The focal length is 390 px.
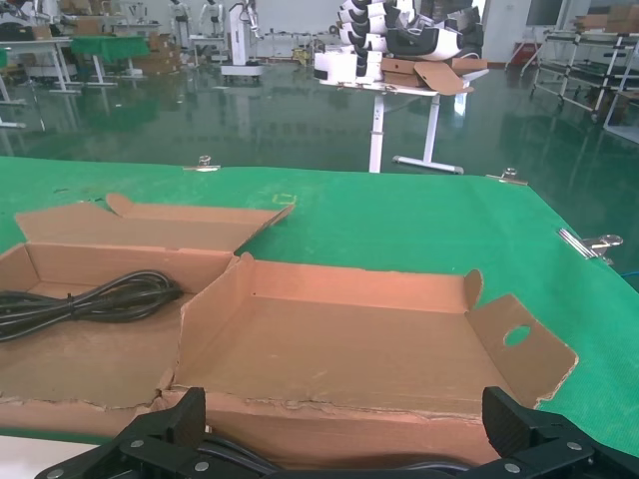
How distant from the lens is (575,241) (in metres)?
0.51

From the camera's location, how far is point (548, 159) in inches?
110.92

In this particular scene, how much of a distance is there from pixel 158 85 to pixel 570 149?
14.734 ft

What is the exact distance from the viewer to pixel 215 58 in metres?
5.22

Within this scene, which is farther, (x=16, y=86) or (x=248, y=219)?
(x=16, y=86)

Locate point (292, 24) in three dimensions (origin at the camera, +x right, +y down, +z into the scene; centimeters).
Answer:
(-37.1, -273.2, 487.9)

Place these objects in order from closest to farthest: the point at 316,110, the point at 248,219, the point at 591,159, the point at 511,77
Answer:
the point at 248,219 < the point at 591,159 < the point at 316,110 < the point at 511,77

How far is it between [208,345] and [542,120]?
13.764 feet

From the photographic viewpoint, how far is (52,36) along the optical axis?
14.657ft

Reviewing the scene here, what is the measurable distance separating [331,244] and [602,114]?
4.25 meters

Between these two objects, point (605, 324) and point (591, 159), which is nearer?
point (605, 324)

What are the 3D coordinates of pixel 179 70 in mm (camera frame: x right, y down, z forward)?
(-1971, -2375, 5376)

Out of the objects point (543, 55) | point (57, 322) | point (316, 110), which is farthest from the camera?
point (543, 55)

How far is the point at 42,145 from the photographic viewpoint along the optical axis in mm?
3102

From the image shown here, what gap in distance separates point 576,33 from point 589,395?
4997 mm

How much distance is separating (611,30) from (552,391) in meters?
4.88

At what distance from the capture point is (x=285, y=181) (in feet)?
2.32

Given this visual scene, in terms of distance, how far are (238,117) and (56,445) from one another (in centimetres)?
372.2

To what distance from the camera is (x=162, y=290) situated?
39.5 centimetres

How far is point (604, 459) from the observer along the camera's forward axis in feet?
0.32

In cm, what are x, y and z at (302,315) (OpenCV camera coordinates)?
(-1.9, 7.1, 37.8)

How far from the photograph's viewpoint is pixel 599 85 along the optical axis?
3590mm

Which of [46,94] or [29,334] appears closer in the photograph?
[29,334]
